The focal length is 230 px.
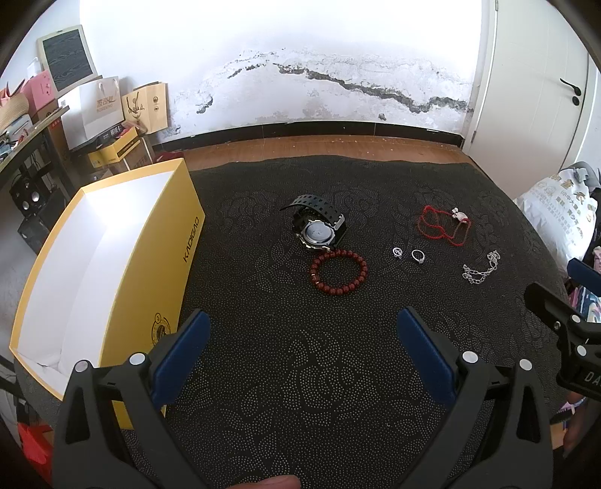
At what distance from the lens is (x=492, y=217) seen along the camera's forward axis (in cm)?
33.2

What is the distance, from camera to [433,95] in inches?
47.90

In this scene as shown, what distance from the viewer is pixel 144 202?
1.000 feet

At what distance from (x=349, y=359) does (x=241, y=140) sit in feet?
5.274

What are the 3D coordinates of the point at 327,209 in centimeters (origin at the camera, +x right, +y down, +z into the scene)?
(2.9, -3.8, 25.6)

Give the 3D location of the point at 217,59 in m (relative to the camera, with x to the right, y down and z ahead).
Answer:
(-0.522, -1.141, 1.017)

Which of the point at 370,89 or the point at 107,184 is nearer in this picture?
the point at 107,184

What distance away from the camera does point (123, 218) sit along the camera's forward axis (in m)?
0.325

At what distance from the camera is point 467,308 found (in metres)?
0.229

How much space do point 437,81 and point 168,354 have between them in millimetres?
1907

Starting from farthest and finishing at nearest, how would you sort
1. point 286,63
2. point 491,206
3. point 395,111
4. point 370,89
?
point 395,111
point 370,89
point 286,63
point 491,206

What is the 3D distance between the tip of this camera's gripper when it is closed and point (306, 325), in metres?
0.114

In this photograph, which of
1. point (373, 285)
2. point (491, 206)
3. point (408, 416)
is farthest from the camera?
point (491, 206)

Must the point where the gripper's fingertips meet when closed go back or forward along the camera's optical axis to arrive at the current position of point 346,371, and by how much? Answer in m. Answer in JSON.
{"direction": "forward", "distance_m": 0.068}

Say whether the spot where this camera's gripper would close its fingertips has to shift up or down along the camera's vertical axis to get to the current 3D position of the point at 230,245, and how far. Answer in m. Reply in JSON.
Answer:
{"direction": "up", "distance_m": 0.032}

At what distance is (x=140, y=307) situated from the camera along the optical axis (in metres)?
0.162

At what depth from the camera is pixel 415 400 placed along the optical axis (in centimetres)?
17.0

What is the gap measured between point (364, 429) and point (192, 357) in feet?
0.584

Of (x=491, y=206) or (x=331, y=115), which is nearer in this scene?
(x=491, y=206)

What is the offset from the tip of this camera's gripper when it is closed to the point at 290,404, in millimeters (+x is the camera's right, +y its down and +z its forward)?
(-10, 116, 49)

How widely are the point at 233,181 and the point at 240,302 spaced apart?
24.3 centimetres

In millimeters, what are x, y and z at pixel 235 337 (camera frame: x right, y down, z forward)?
(-70, 99, 224)

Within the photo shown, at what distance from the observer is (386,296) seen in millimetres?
249

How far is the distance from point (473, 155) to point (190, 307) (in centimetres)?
200.5

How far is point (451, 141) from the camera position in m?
1.476

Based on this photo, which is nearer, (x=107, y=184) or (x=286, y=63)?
(x=107, y=184)

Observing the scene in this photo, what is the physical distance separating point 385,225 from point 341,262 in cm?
9.6
